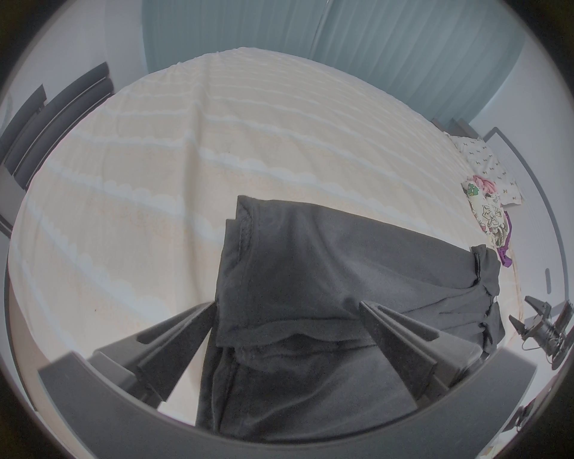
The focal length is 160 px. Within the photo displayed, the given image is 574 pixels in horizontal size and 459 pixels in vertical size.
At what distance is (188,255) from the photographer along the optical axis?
99mm

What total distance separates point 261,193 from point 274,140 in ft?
0.275

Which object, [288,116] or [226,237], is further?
[288,116]

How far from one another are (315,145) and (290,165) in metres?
0.058

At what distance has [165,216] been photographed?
0.347ft

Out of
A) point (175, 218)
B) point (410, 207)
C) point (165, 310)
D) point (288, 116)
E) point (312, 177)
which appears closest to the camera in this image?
point (165, 310)

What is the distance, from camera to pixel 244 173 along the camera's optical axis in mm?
140

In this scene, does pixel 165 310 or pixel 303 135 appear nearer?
pixel 165 310

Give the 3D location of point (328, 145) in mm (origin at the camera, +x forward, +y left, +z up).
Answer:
(192, -58, 115)

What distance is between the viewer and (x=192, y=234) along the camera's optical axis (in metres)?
0.106

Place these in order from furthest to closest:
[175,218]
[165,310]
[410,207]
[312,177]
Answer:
[410,207] > [312,177] > [175,218] > [165,310]

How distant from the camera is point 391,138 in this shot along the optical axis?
0.905ft

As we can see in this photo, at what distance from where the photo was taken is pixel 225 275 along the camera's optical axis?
0.095 m

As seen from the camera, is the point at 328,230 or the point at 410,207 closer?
the point at 328,230

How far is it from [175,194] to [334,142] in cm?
20.8

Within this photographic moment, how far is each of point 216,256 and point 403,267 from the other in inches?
6.60

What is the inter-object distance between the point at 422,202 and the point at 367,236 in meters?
0.169

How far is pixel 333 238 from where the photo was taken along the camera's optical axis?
0.120m

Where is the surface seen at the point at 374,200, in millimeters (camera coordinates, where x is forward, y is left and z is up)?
(167, -103, 35)

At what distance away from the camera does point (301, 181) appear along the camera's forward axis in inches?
5.96

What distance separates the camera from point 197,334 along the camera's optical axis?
68 mm

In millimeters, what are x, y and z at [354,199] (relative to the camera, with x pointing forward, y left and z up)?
(159, -73, 33)

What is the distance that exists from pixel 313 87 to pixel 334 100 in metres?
0.077
